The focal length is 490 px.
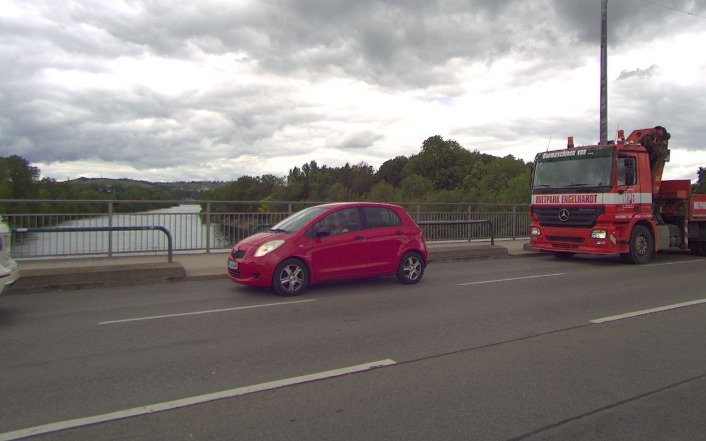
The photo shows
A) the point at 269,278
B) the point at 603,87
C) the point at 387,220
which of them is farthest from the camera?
the point at 603,87

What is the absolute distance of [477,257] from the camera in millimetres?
12845

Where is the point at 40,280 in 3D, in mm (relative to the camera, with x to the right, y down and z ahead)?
(-5278, 963, 8425)

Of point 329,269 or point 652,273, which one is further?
point 652,273

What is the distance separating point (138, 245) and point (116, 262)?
9.50ft

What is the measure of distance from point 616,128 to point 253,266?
33.9 feet

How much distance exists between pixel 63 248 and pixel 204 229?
3.13m

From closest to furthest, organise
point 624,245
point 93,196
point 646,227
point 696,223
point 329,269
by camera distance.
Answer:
point 329,269, point 93,196, point 624,245, point 646,227, point 696,223

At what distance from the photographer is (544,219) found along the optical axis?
13469 mm

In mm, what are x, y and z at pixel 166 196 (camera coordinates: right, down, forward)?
(-4603, -578, 12188)

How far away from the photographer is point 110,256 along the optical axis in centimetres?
1111

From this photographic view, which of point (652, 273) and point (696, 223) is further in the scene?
point (696, 223)

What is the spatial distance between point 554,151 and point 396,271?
667 centimetres

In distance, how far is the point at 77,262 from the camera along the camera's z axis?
34.0 ft

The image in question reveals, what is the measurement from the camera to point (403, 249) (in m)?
9.28

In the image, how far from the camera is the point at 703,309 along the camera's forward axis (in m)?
6.49

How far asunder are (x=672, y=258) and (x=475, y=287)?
278 inches

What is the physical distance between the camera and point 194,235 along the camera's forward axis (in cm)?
1261

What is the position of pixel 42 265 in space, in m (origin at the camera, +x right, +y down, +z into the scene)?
(-5.43, 0.75, 8.71)

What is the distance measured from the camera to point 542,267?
10663 mm

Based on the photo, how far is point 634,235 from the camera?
12.6 metres

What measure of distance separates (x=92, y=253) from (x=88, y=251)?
5.70 ft
